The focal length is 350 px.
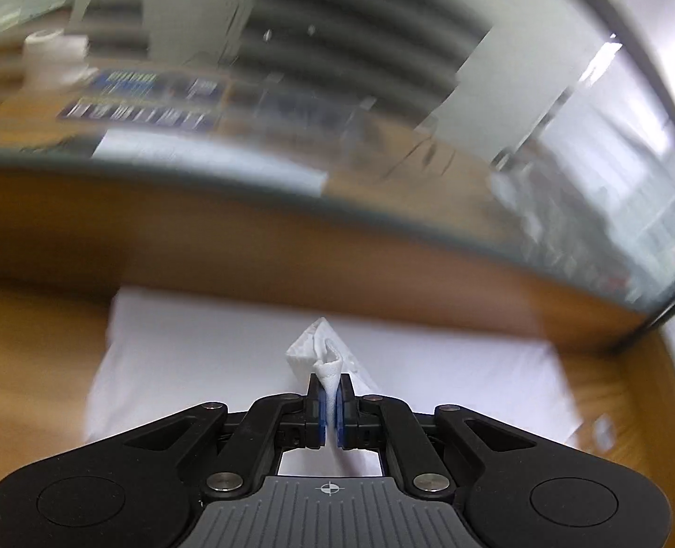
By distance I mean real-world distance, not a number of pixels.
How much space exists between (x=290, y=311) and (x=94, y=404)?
180mm

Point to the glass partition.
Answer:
[569,166]

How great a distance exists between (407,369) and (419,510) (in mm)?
271

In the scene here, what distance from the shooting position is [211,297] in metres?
0.276

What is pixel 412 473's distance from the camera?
0.060m

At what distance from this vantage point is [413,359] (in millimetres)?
320

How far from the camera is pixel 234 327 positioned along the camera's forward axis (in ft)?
0.877

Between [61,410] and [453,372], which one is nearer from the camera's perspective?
[61,410]

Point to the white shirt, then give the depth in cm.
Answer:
(202, 344), 24.7 cm

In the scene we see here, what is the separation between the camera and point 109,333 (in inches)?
8.83

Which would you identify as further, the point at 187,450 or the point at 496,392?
the point at 496,392

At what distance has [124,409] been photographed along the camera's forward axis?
19.1cm

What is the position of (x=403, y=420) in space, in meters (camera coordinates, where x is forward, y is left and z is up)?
(0.085, -0.017, -0.038)

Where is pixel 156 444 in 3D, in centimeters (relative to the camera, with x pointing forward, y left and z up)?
(7.1, 4.6, -4.3)

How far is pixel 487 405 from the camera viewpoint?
32.3 cm

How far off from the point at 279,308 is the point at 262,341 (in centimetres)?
3.7

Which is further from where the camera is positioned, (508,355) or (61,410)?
(508,355)

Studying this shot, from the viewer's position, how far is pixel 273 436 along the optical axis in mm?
79

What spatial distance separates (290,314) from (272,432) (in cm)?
22.1
